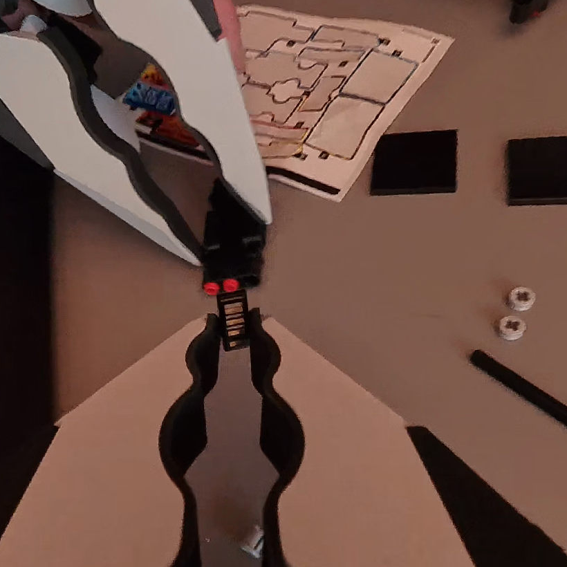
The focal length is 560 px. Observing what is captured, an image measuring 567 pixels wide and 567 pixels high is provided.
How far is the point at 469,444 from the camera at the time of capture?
16.9cm

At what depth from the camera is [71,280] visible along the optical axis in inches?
9.31

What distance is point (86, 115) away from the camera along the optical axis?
19.8cm

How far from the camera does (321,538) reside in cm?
7.1

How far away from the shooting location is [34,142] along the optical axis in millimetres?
197

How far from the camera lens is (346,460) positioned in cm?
8.5

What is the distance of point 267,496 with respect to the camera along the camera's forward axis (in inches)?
6.59
